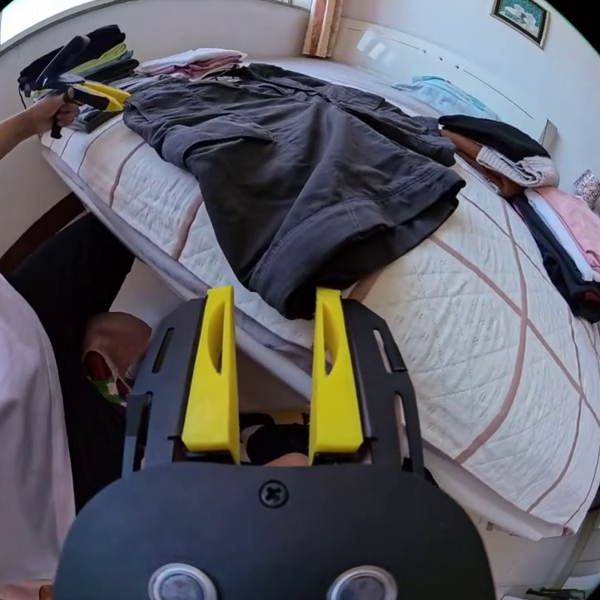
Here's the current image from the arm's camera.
Distance of point 478,294 from camera < 0.09 m? (Y/N)
N

Need to know the nearer one: point 197,414 or point 227,496.
point 227,496

Which is the more distant of point 90,344 and point 330,442?
point 90,344

Point 355,424 — depth?
0.063 m

Is point 169,150 more distant from the camera than 0.1 m? (Y/N)
Y

Distance between point 90,344 and point 197,414 please
0.395 m

